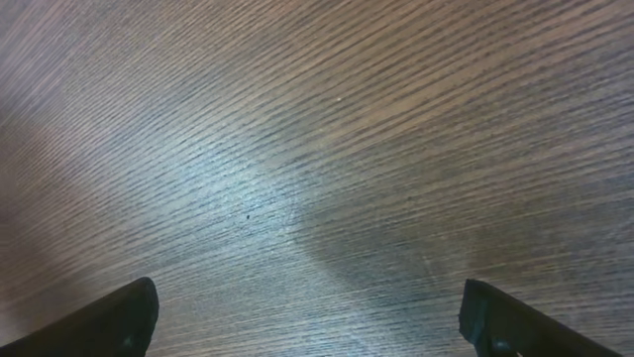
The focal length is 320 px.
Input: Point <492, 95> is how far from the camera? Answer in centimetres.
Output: 10.0 cm.
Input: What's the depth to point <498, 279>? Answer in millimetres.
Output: 104 mm.
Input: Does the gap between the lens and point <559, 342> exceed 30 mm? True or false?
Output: True.
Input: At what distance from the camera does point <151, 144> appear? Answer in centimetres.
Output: 15.7 cm.
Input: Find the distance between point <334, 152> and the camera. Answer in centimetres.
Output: 12.1 cm.
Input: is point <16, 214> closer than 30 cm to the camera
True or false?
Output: True.
